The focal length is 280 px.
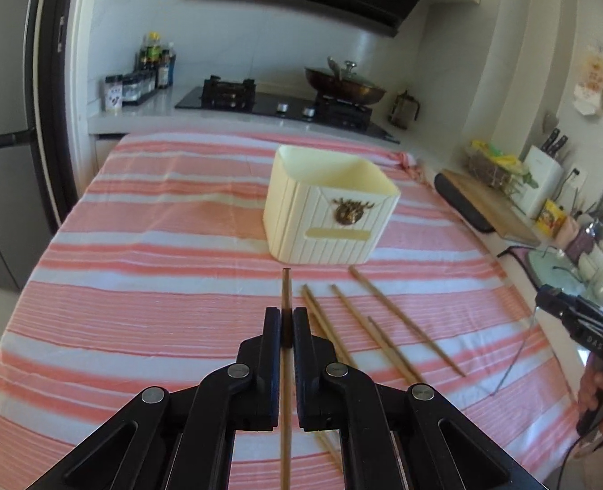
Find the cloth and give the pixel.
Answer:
[152,290]

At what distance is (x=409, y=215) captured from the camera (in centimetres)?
59.2

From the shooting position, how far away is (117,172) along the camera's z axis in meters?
0.47

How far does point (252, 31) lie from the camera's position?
3.035ft

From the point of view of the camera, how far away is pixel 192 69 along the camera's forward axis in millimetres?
981

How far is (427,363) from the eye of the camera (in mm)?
303

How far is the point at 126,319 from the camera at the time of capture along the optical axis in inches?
9.88

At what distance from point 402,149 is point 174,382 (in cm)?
89.1

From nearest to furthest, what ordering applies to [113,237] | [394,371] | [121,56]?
1. [394,371]
2. [113,237]
3. [121,56]

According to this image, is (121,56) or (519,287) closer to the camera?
(519,287)

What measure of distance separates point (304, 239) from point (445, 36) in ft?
4.10

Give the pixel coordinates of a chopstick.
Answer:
(286,294)

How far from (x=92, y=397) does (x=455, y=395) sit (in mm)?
403

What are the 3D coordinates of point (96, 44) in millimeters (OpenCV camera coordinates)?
(-549, -557, 444)

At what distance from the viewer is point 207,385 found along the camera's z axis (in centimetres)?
6.3

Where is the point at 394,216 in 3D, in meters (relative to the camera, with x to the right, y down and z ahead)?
(0.199, -0.061, 0.569)

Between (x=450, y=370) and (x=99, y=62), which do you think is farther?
(x=99, y=62)

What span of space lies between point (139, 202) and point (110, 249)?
123mm

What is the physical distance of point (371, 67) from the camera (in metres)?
1.12
